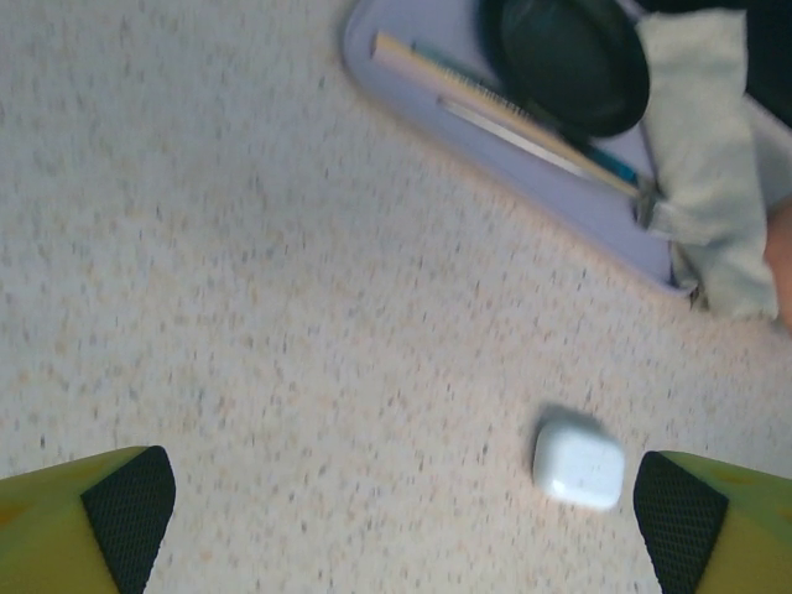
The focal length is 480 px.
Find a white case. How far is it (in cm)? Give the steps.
Position in the image: (578, 462)
Endpoints: (571, 502), (587, 424)
Size in the image = √((587 - 571)² + (502 - 424)²) = 80 px
Physical size ≈ 4.5 cm
Distance from the camera = focal length × physical size / size in the image = 480 × 4.5 / 80 = 27.0 cm
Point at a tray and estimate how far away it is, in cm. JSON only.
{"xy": [496, 142], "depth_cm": 32.0}
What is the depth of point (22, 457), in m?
0.20
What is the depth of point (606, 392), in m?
0.32
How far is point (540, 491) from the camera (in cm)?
28.4
